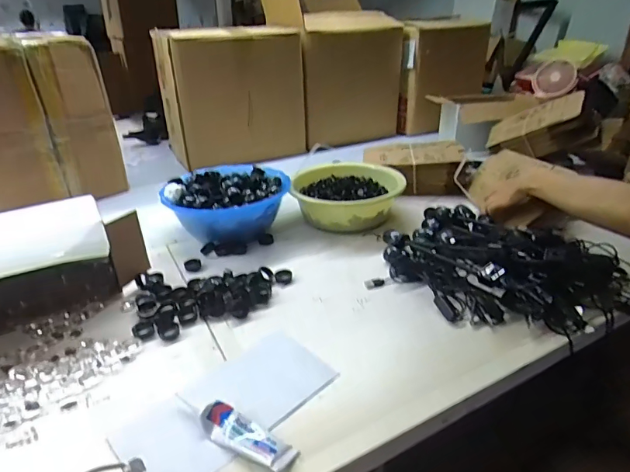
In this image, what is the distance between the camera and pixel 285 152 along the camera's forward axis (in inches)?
49.39

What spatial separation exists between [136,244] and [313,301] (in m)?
0.295

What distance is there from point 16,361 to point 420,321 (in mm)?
529

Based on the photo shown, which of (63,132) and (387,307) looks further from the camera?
(63,132)

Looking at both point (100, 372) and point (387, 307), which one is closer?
point (100, 372)

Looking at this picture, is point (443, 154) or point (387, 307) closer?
point (387, 307)

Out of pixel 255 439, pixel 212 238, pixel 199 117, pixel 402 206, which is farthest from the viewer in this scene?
pixel 199 117

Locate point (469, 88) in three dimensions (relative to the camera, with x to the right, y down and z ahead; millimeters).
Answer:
(552, -524, 1535)

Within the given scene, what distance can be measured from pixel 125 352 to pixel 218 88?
0.767 m

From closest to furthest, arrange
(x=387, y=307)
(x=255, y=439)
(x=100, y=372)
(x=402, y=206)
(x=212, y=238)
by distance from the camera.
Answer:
1. (x=255, y=439)
2. (x=100, y=372)
3. (x=387, y=307)
4. (x=212, y=238)
5. (x=402, y=206)

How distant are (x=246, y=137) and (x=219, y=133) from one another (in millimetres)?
76

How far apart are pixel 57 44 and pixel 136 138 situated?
559 millimetres

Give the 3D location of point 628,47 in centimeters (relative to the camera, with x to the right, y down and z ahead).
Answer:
(112.6, -67.7, 155.0)

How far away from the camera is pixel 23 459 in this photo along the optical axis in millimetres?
435

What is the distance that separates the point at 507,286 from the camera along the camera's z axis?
2.015 feet

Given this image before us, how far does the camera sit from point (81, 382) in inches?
20.21

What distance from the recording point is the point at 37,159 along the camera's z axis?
0.907m

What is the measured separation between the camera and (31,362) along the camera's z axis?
53.8 cm

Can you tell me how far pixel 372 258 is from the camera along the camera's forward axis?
740 millimetres

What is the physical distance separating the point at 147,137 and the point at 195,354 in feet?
3.582

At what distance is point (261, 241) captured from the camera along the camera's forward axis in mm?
815

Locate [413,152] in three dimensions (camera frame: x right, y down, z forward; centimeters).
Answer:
(23.0, -19.4, 100.2)

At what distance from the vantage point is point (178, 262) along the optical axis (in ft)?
2.472
